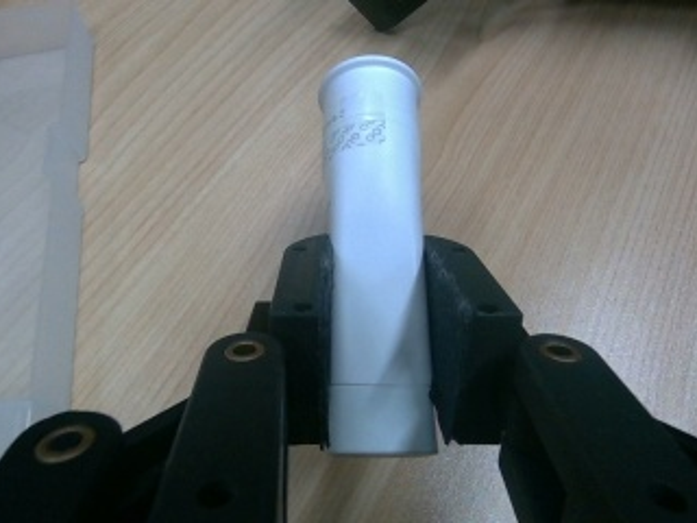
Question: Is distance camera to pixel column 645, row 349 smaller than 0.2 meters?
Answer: yep

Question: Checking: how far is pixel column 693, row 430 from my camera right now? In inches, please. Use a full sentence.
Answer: Looking through the camera, pixel column 693, row 430 is about 5.0 inches away.

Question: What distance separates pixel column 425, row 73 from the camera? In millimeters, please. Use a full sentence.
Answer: Relative to the camera, pixel column 425, row 73 sits at a depth of 195 millimeters.

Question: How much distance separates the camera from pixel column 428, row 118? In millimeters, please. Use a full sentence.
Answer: The camera sees pixel column 428, row 118 at a depth of 182 millimeters.

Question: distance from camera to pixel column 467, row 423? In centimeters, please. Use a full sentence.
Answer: Pixel column 467, row 423 is at a depth of 8.1 centimeters.

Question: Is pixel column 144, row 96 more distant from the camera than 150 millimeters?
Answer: yep

